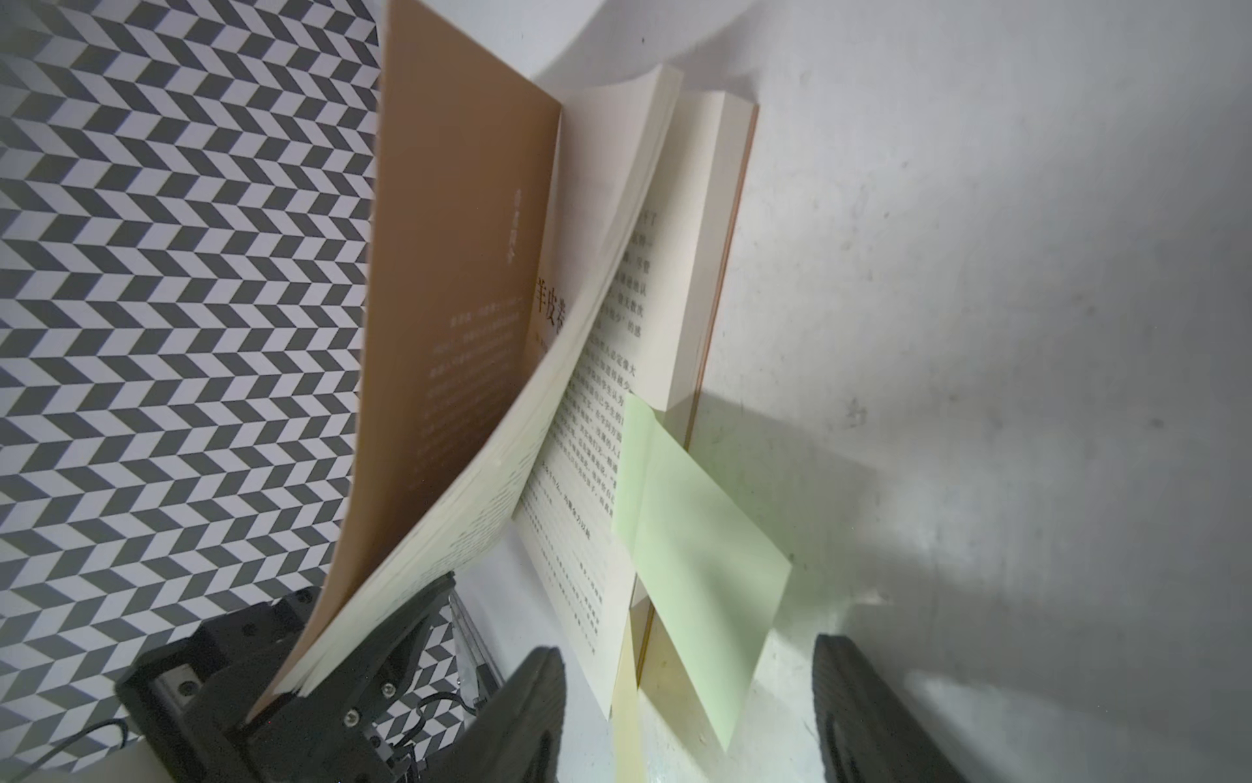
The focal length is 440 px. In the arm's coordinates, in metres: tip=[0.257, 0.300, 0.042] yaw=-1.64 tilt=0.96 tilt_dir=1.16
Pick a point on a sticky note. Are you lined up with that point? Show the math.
Sticky note: at (711, 566)
Where the gripper would land if it went straight down: (643, 651)
Offset right in the image ≈ -0.007 m, ignoring height (the point only appears right of the landing spot because of the viewpoint)
Offset up in the image ≈ 0.008 m
Image right, in the arm's axes = (cos(yaw), sin(yaw)) = (cos(-1.64), sin(-1.64)) = (-0.069, -0.998)
Image up, in the arm's axes = (-sin(yaw), cos(yaw)) = (0.998, -0.069)
Move = offset right * image right + offset up * image up = -0.007 * (-0.069, -0.998) + 0.008 * (0.998, -0.069) = (0.008, 0.006) m
Goal = tip + move = (0.257, 0.300) + (0.008, 0.006) = (0.265, 0.306) m
Length of the move = sqrt(0.008^2 + 0.006^2) = 0.010 m
Lined up (within 0.02 m)? 0.010 < 0.02, so yes
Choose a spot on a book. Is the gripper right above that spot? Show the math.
Book: at (519, 213)
Where the gripper would land if it went straight down: (643, 651)
Offset right in the image ≈ -0.080 m
Offset up in the image ≈ 0.098 m
Image right, in the arm's axes = (cos(yaw), sin(yaw)) = (cos(-1.64), sin(-1.64)) = (-0.069, -0.998)
Image up, in the arm's axes = (-sin(yaw), cos(yaw)) = (0.998, -0.069)
Move = offset right * image right + offset up * image up = -0.080 * (-0.069, -0.998) + 0.098 * (0.998, -0.069) = (0.103, 0.073) m
Goal = tip + move = (0.257, 0.300) + (0.103, 0.073) = (0.360, 0.373) m
Length of the move = sqrt(0.103^2 + 0.073^2) = 0.126 m
Lined up (within 0.02 m)? 0.126 >= 0.02, so no
